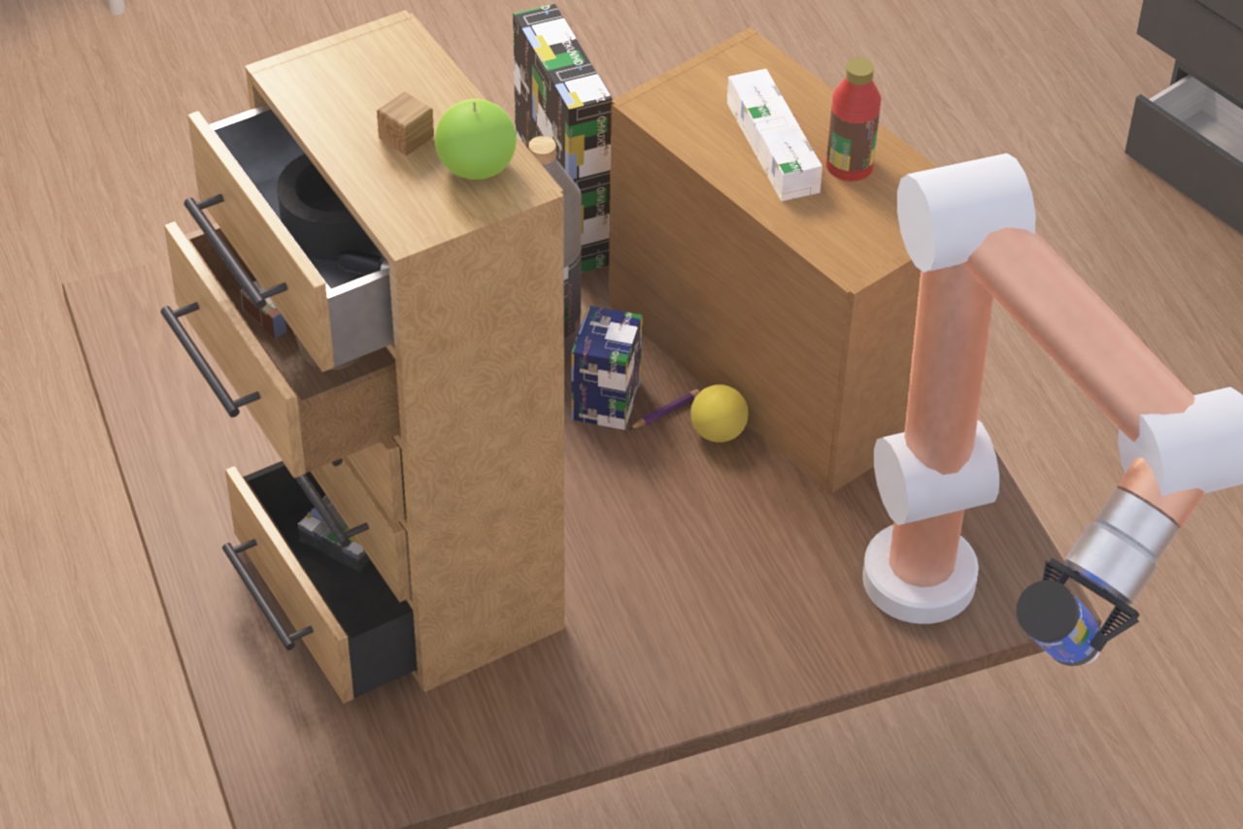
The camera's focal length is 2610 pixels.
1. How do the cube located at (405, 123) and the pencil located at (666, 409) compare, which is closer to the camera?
The cube
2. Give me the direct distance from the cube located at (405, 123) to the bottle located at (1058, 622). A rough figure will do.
0.8 meters
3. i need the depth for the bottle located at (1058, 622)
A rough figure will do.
2.4 meters
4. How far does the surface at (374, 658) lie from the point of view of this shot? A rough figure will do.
2.7 meters
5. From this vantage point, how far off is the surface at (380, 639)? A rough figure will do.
2.7 meters
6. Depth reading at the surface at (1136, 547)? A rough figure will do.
2.5 meters
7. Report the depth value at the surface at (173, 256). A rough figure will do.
2.6 meters
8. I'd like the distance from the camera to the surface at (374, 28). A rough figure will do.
2.5 meters
